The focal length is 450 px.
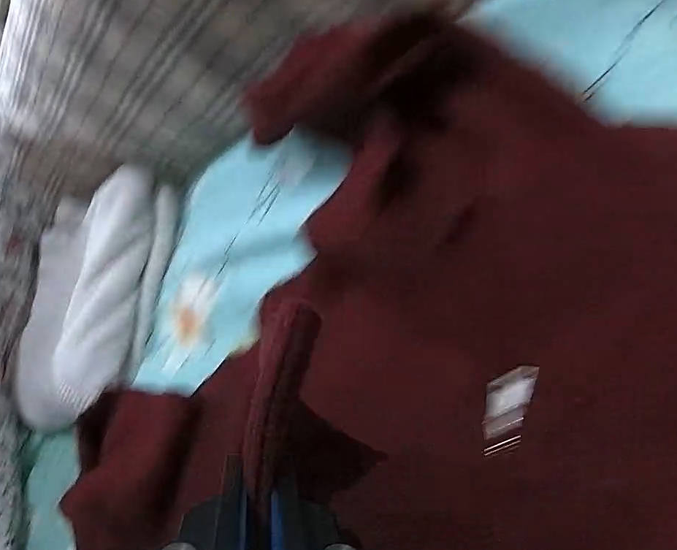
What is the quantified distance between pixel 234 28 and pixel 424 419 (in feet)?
1.110

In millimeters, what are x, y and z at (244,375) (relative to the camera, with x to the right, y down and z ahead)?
(-63, 68, 293)

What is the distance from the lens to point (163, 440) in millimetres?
280

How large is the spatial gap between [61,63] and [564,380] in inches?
20.61

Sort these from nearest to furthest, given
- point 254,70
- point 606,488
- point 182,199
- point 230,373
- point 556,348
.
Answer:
point 606,488
point 556,348
point 230,373
point 254,70
point 182,199

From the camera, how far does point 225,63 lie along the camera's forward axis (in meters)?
0.374

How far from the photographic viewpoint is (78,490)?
10.71 inches

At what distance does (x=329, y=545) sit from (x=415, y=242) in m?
0.169

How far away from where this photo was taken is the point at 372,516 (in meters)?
0.176

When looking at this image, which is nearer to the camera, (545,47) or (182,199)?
(545,47)

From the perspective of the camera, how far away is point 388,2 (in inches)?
11.43

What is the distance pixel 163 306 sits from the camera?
473mm

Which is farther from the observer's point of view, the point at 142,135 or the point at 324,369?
the point at 142,135

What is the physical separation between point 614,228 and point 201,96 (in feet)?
1.247

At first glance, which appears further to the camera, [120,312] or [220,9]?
[120,312]

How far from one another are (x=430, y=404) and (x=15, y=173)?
0.734 meters

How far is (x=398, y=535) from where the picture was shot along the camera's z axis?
0.164 metres

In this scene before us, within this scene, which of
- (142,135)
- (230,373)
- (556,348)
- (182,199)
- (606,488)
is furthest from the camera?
(182,199)

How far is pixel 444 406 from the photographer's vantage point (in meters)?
0.189

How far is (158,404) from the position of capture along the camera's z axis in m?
0.305

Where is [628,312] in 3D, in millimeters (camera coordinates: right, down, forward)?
(117, 9, 153)

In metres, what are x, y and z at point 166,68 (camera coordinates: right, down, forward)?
(-0.153, -0.207, 0.381)

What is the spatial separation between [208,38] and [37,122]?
1.004ft
